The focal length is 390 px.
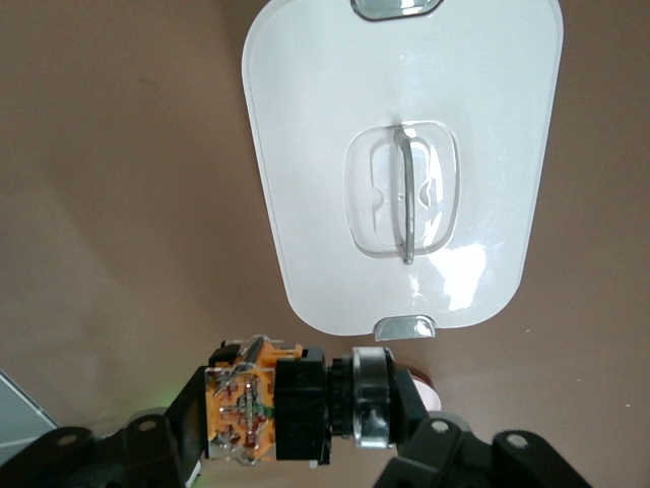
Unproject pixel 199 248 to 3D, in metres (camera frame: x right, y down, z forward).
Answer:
(-0.181, 0.000, 0.554)

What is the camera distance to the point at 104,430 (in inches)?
30.76

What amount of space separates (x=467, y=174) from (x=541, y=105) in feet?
0.241

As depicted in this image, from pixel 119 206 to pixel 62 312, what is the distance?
0.235m

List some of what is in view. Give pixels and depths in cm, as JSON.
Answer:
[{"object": "box lid", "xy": [488, 122], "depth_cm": 30.7}, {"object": "switch", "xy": [295, 412], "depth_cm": 13.0}]

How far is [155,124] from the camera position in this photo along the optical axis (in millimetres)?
465

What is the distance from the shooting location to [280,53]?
28.3 centimetres

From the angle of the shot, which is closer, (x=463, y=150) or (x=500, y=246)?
(x=463, y=150)

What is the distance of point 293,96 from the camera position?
299 millimetres

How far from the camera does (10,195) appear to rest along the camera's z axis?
51.6cm

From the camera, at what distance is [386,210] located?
34.9cm

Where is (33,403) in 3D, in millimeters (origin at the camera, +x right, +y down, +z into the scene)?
(-558, 292, 738)

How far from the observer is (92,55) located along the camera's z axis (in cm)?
42.7

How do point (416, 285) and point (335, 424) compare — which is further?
point (416, 285)

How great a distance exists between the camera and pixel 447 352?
2.140ft

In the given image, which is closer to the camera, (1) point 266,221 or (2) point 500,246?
(2) point 500,246

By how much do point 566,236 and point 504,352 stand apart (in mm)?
224

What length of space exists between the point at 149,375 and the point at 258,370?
0.658m
